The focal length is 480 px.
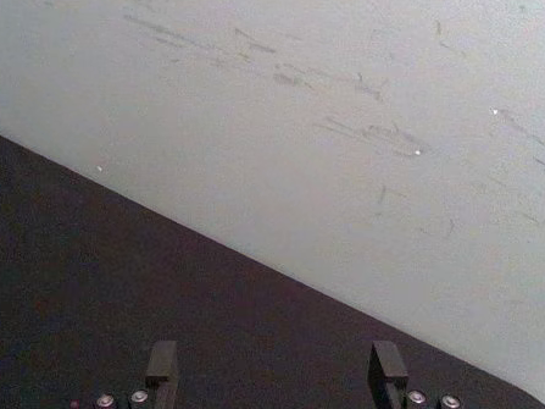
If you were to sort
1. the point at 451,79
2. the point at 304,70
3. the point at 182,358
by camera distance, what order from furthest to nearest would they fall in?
the point at 304,70 > the point at 451,79 > the point at 182,358

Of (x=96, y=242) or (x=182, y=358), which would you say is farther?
(x=96, y=242)

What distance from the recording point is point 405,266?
1.380 ft

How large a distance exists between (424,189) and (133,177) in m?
0.264

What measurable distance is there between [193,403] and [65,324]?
9.9cm

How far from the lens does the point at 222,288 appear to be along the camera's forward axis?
15.43 inches

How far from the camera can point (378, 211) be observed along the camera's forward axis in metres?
0.409

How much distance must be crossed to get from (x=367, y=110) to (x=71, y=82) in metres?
0.271

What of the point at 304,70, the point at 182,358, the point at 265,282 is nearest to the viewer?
the point at 182,358

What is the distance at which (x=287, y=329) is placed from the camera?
37.9 centimetres

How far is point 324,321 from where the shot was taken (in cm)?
40.1

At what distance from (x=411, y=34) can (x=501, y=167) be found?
122 mm

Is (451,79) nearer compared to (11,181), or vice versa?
(451,79)

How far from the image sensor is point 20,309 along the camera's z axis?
30.8 cm

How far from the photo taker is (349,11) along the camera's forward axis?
0.360 m

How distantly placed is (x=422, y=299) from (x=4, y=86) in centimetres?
44.3

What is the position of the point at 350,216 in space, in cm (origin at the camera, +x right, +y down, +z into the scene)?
(6.7, 1.1, 41.6)

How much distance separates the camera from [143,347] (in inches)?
12.56

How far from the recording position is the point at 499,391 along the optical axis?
40.7 centimetres

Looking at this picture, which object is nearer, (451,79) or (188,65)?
(451,79)

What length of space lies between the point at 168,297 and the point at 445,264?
231mm

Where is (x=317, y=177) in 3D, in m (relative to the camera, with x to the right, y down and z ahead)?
(0.038, -0.023, 0.412)

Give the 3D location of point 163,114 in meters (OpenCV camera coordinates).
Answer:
(-0.097, -0.081, 0.426)
